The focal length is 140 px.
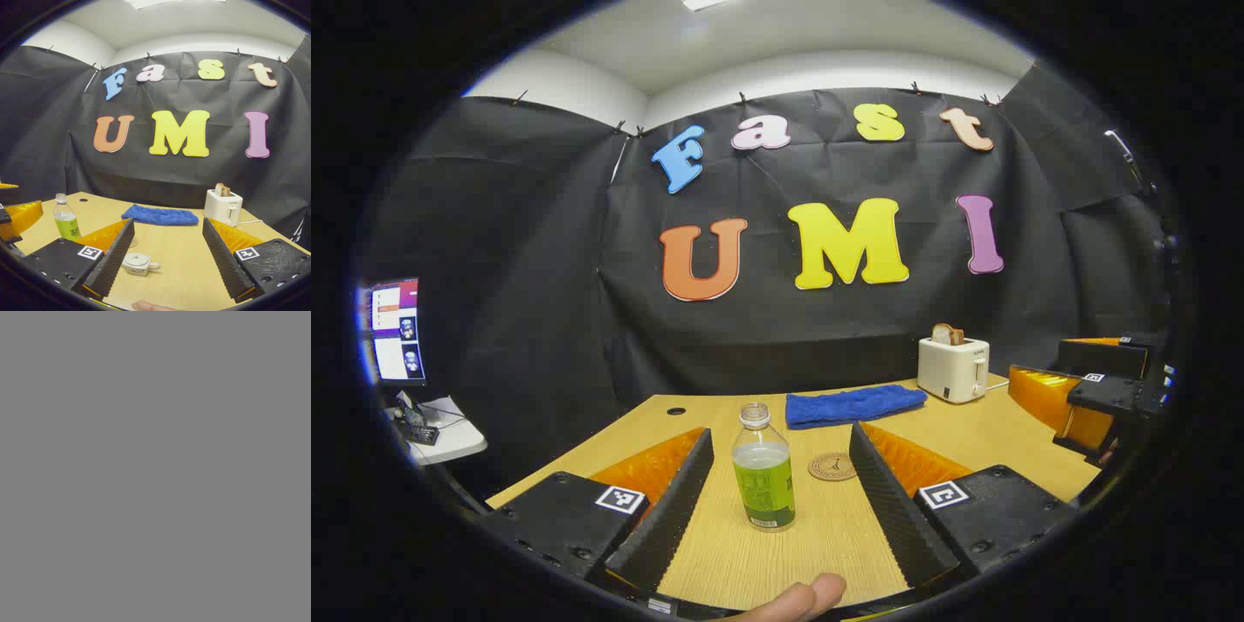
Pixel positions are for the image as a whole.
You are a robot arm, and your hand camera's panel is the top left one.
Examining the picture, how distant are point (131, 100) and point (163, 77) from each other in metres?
0.308

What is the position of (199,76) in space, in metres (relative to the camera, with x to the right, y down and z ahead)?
(0.292, -0.644, 0.802)

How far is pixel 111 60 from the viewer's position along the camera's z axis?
3.798 ft

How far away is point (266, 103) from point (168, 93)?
0.638m

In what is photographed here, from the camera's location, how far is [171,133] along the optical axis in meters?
0.782

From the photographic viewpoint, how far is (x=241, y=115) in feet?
2.135

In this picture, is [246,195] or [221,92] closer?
[246,195]

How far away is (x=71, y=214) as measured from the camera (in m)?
0.267

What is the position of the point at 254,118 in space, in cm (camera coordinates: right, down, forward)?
(53.2, -23.4, 59.3)

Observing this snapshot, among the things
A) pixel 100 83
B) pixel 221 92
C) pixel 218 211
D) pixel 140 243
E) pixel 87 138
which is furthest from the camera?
pixel 100 83

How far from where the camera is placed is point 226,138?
670mm

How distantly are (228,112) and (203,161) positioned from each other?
35.6 cm

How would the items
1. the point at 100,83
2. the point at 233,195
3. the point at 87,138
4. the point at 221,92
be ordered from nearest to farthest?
the point at 233,195, the point at 221,92, the point at 87,138, the point at 100,83

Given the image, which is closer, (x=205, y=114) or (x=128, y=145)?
(x=205, y=114)

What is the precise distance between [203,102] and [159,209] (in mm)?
737

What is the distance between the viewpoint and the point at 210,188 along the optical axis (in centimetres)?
67.1

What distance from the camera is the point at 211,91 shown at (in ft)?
2.465

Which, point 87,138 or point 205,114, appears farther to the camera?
point 87,138

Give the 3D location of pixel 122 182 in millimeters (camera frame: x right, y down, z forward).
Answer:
(-202, 188, 818)

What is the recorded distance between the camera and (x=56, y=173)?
0.837 metres

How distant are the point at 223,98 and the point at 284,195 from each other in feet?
2.480

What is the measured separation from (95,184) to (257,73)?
147.9 centimetres

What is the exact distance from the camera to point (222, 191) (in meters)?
0.542
